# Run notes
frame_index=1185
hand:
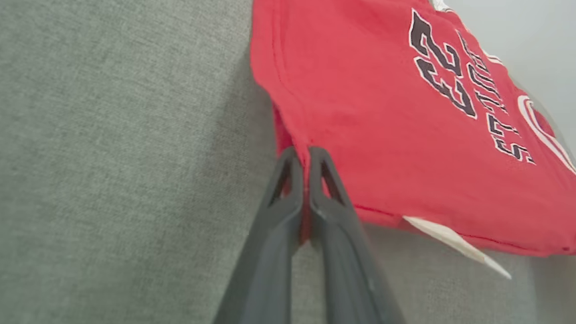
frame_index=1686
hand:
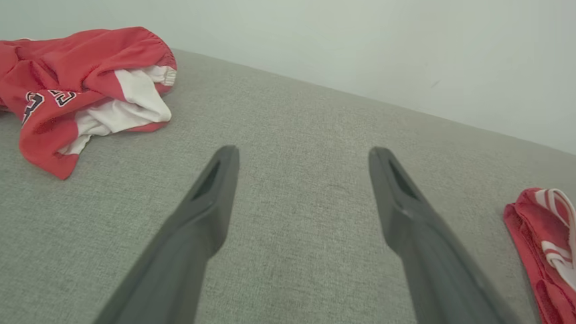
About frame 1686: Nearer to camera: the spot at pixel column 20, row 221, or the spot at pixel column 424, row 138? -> The spot at pixel column 20, row 221.
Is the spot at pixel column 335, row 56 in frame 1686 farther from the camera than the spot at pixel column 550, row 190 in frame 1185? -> Yes.
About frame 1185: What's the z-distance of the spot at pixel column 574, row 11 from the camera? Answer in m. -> Roughly 0.618 m.
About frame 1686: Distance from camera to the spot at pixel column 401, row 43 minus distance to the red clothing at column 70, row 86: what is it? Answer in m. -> Roughly 0.320 m.
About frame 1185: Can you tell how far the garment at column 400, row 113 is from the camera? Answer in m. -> Roughly 0.221 m.
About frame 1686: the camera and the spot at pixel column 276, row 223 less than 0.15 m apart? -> No.
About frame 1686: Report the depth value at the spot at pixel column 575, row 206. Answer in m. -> Roughly 0.329 m.
